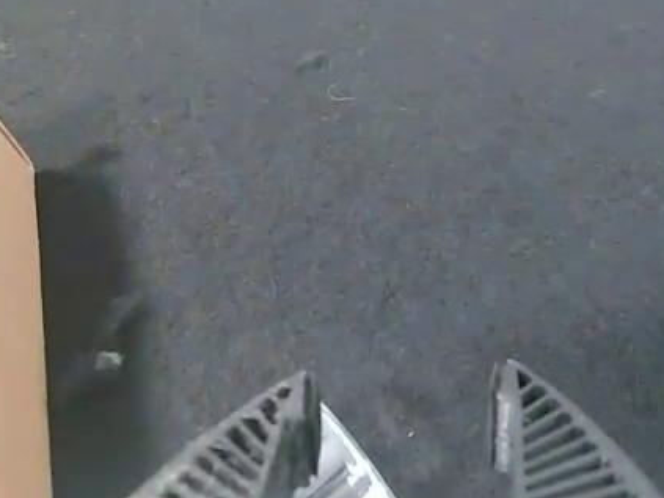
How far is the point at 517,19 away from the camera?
0.878ft

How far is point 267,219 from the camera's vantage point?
0.798ft

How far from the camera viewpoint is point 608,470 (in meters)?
0.10

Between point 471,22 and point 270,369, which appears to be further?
point 471,22

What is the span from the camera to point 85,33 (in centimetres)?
30.6

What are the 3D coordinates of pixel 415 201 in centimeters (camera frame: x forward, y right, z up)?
(23.6, 2.8, 1.6)

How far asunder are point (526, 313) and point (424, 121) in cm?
8.1

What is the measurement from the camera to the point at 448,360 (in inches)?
8.14

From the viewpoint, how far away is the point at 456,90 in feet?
0.84

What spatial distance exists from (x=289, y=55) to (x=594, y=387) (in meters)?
0.17

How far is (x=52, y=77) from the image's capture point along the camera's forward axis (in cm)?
29.6

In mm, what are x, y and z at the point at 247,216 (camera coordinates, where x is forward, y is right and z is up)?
(245, -29, 11)

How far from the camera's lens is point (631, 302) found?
0.20 meters

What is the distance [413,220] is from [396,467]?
0.263ft

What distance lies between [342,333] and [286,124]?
0.283 feet

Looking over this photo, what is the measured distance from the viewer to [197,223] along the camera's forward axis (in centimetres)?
24.7

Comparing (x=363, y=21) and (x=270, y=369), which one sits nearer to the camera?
(x=270, y=369)

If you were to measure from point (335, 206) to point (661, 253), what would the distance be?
0.10 metres

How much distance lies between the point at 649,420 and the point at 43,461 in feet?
0.56

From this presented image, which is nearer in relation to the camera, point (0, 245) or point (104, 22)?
point (0, 245)

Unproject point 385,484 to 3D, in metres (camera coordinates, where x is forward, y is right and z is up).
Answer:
(0.192, 0.015, -0.064)
